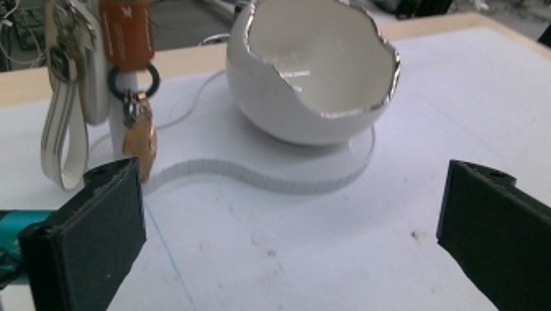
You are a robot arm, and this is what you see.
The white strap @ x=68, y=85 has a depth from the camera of 185 mm.
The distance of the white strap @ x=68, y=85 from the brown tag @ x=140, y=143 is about 52 mm.
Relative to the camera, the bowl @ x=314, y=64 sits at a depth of 329 mm.
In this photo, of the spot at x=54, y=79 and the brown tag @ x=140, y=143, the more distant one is the brown tag @ x=140, y=143.
